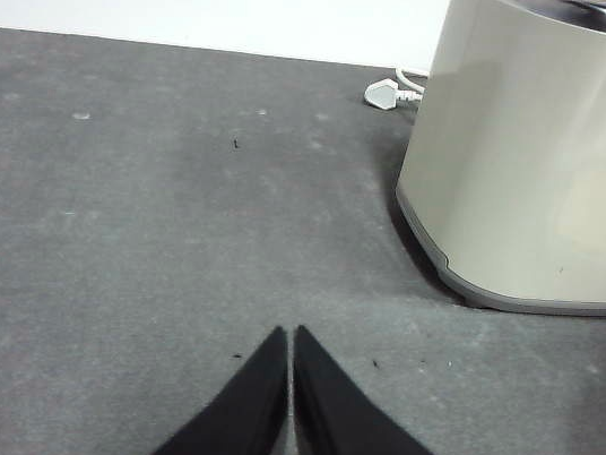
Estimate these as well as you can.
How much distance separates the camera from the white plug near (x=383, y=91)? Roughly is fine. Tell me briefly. Roughly 60cm from the viewpoint.
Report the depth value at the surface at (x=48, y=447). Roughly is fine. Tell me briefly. The depth is 22cm.
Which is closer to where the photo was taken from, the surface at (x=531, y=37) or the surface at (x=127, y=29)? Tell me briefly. I'd say the surface at (x=531, y=37).
